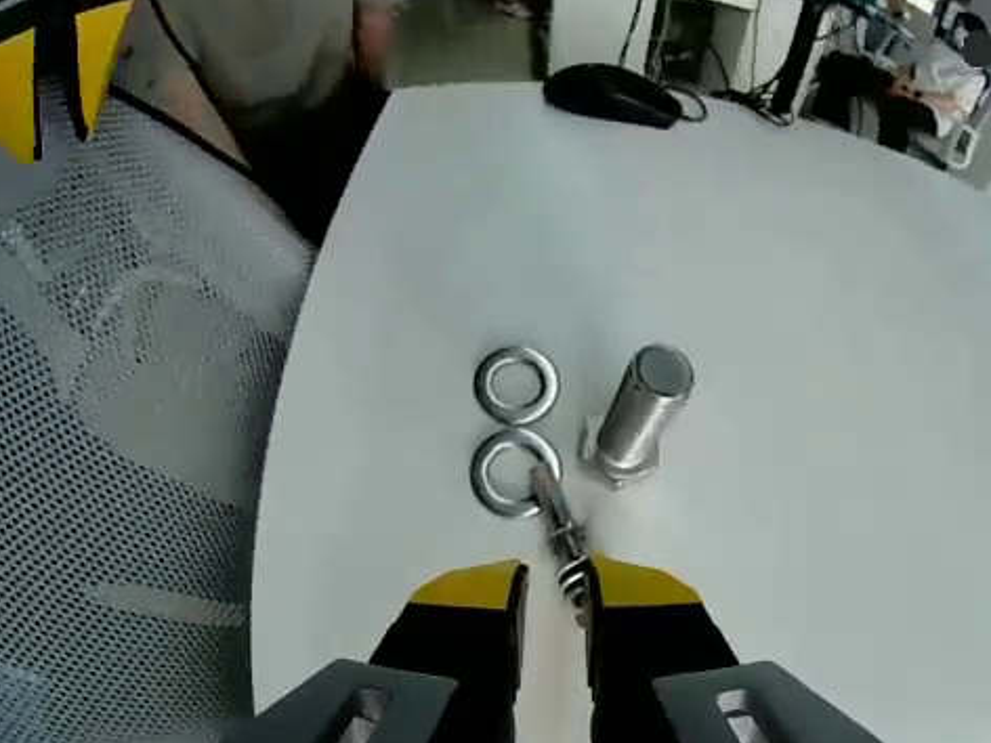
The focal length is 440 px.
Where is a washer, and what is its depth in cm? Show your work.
Location: (511, 355)
Edges: (475, 386), (557, 386)
Span in the image = 557 - 475 = 82 px
Actual span ≈ 3.5 cm
Distance = focal length × actual span / span in the image = 440 × 3.5 / 82 = 18.8 cm
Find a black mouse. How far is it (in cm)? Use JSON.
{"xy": [591, 91], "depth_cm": 29.8}
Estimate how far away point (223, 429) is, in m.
0.181
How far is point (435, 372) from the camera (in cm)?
19.4
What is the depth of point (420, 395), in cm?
18.8
